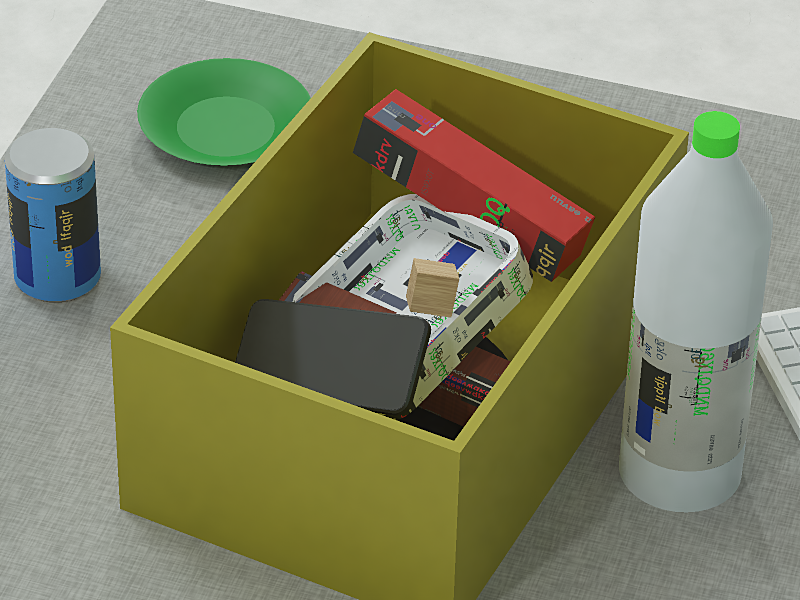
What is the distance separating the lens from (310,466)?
209.5 cm

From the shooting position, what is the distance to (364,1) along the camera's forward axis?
403.1 cm

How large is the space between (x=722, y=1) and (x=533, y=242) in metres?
1.874

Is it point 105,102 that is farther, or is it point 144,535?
point 105,102

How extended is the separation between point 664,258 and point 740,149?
0.474 meters

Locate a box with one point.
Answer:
(472,181)

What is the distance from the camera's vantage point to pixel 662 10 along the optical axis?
4.029 metres

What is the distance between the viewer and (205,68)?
2.580m

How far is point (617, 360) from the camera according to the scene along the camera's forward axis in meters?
2.295

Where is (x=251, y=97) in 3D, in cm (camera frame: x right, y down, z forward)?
(-12.1, -16.5, 257.1)

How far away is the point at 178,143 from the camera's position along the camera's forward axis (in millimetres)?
2519

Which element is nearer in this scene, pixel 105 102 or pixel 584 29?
pixel 105 102

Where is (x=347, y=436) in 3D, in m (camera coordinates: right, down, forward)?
(-0.034, 0.089, 2.060)

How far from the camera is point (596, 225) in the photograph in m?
2.362

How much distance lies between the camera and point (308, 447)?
2.084 m

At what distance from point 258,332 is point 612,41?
1.837m

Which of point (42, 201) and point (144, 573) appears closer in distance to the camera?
point (144, 573)

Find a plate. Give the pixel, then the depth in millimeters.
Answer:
[220,110], 2559 millimeters

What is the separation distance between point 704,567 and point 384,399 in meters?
0.254
